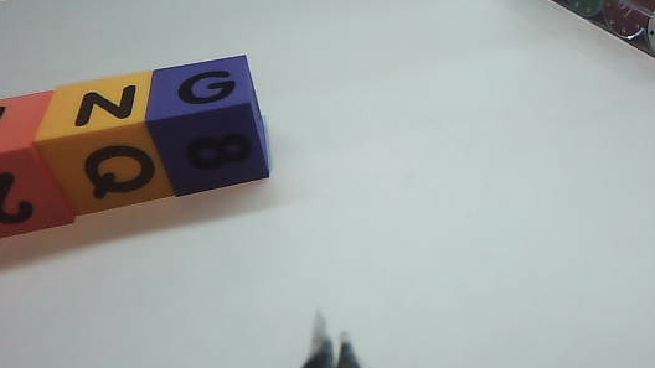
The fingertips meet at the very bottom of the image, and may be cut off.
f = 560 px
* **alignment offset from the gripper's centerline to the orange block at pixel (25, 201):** left: 17.5 cm / down: 9.4 cm
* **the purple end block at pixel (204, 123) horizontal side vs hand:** left
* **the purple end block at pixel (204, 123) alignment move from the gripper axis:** left: 8.6 cm / down: 6.0 cm
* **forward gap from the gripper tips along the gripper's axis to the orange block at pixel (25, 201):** 15.8 cm
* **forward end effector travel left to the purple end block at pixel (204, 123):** 18.0 cm
